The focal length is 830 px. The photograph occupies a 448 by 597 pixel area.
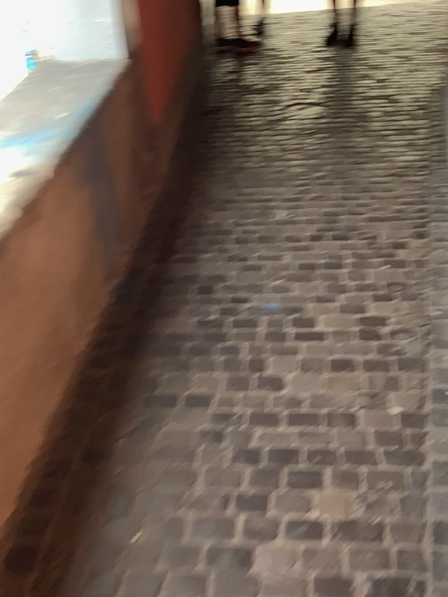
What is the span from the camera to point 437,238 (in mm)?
3384

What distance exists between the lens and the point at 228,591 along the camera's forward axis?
1814mm

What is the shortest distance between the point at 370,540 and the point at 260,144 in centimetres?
312

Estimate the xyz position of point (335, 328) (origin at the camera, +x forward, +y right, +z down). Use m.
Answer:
(2.82, 0.38, 0.10)

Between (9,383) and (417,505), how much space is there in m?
1.06

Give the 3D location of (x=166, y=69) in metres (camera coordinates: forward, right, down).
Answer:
(4.93, -0.33, -1.32)

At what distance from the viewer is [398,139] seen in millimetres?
4578

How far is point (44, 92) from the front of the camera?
3.39 m

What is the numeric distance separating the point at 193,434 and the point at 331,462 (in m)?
0.40

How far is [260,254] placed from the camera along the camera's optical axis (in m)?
3.40

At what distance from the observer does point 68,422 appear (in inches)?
97.2

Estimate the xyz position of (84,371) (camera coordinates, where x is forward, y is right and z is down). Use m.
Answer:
(2.71, -0.45, 0.24)

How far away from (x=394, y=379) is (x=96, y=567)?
3.55ft

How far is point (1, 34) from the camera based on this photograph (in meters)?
3.98

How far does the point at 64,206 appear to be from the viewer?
8.80ft

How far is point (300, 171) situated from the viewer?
4.25m
